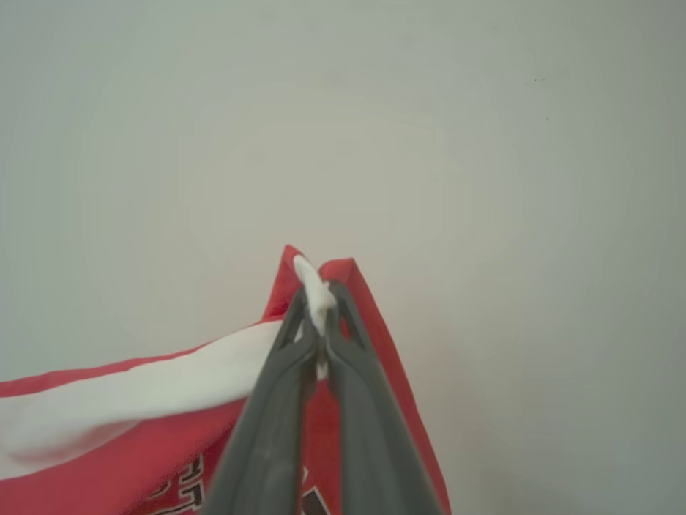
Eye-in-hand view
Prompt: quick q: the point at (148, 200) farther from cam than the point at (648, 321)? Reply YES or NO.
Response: YES

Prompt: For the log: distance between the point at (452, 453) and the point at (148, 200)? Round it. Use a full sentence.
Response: The distance of the point at (452, 453) from the point at (148, 200) is about 17 inches.

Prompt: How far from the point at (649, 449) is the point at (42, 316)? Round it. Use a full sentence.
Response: The segment joining the point at (42, 316) and the point at (649, 449) has a length of 26 inches.

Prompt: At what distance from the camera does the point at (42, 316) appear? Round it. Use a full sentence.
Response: In camera coordinates, the point at (42, 316) has a depth of 16 inches.

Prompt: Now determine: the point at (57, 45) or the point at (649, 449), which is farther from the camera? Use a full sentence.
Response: Checking the point at (57, 45) against the point at (649, 449), the farther from the camera turns out to be the point at (57, 45).

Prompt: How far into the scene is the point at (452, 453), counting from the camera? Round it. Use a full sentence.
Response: The scene depth at the point at (452, 453) is 14 inches.

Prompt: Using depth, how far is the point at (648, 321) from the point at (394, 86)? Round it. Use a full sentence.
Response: Taking depth into account, the point at (648, 321) and the point at (394, 86) are 12 inches apart.

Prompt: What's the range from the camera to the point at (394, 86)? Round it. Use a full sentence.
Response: Measured from the camera, the point at (394, 86) is 15 inches away.

